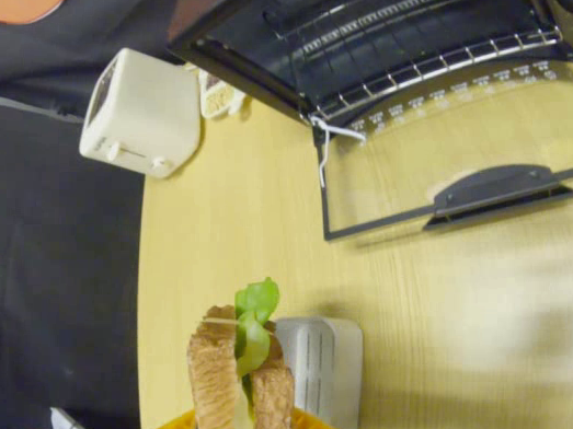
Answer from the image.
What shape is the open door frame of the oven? It is rectangular.
depth of the white toaster located at (139, 113)
In mm, please. The white toaster located at (139, 113) sits about 421 millimeters away.
How far away does point (380, 41) sit from the point where this was shot? In mm, please. 305 millimeters or so.
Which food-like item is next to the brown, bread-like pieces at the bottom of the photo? A green leaf is next to the brown, bread-like pieces.
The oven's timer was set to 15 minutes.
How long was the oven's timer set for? 15 minutes
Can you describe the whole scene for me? A light wooden tabletop holds a toaster oven with its door open and some small white appliance-like objects. At the bottom, what looks like brown bread with a green leaf is held over a pale, slotted object. Dark fabric or flooring is visible beyond the table's edge.
